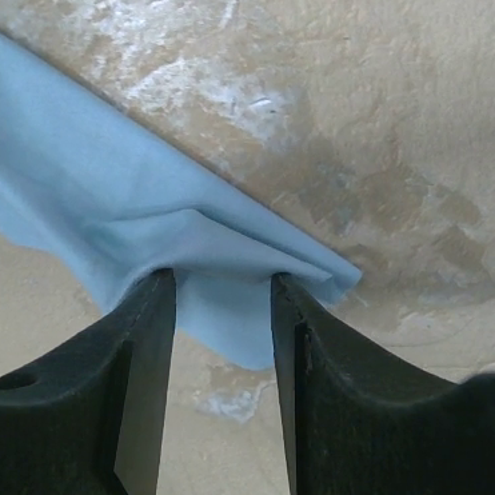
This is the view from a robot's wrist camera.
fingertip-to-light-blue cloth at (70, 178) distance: 6 cm
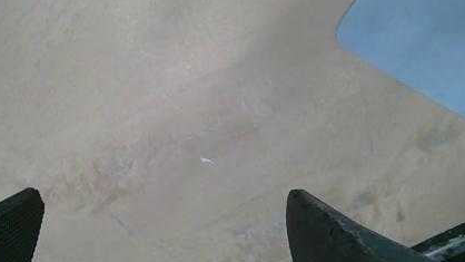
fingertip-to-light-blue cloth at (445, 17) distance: 17 cm
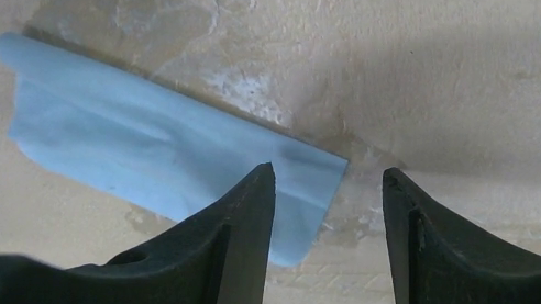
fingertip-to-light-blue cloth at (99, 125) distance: 10 cm
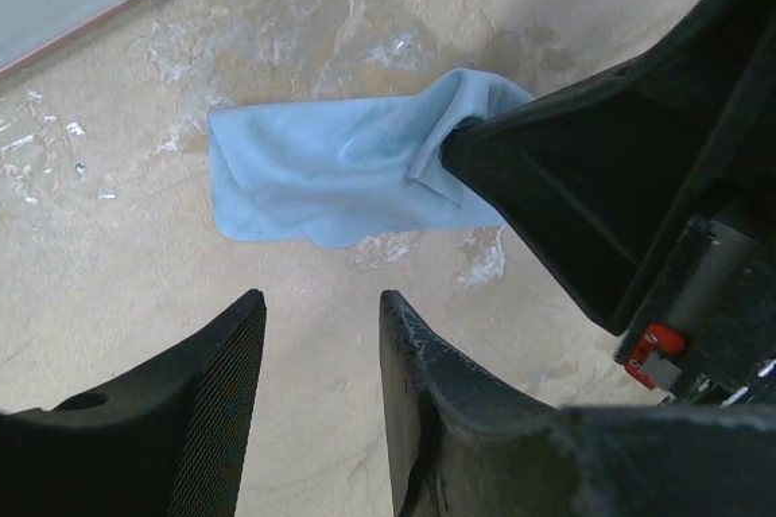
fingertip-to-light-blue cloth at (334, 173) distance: 7 cm
